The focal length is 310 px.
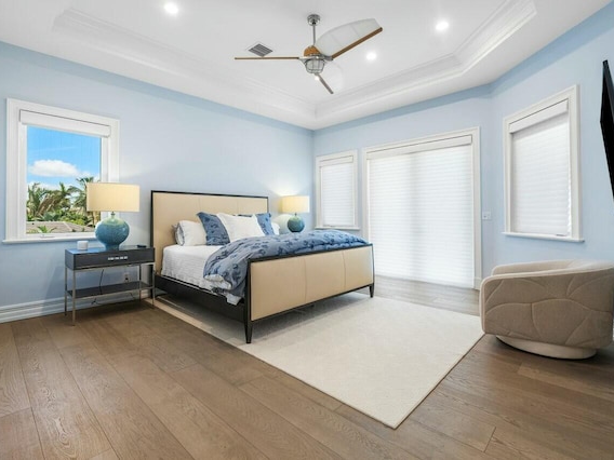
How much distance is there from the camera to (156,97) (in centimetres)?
416

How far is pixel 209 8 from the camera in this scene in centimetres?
293

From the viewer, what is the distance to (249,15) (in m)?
3.04

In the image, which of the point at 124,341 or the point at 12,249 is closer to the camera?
the point at 124,341

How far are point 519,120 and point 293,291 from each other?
3275 mm

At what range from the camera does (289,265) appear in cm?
286

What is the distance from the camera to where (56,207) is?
3.55 metres

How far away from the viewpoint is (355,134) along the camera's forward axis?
5741 mm

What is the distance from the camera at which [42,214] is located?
3462mm

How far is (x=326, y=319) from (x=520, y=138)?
3.14 meters

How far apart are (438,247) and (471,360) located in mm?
2733

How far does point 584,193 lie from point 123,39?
488cm

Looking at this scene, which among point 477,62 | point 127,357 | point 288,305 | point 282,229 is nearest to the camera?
point 127,357

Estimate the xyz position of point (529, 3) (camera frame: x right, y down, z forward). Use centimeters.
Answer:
(198, -202, 279)

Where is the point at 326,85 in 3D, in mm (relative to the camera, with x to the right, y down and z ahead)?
(212, -1533, 3319)

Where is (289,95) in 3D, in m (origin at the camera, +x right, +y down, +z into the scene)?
(-0.29, -2.21, 5.14)

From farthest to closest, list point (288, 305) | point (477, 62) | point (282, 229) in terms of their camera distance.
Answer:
point (282, 229)
point (477, 62)
point (288, 305)

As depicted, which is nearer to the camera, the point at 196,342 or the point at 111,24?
the point at 196,342

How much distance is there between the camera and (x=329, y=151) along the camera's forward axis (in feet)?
20.3

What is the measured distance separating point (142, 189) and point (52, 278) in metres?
1.39

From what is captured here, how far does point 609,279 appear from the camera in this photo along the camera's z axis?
210cm

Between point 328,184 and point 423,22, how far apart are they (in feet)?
11.1
